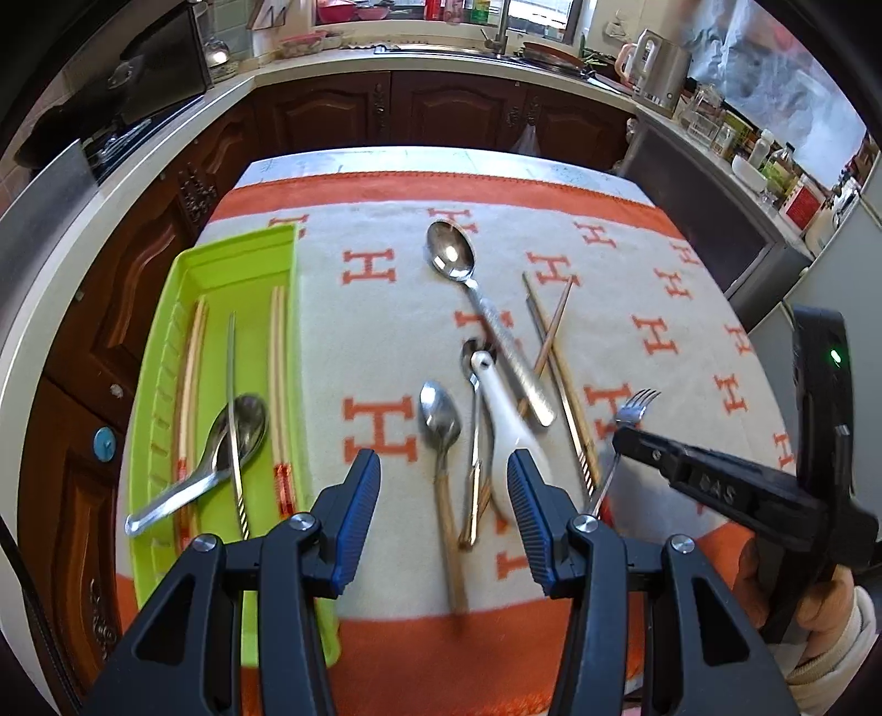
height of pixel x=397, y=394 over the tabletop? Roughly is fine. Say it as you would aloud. zero millimetres
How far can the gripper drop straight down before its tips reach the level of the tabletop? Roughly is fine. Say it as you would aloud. seventy-five millimetres
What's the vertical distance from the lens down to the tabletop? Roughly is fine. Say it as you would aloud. two hundred five millimetres
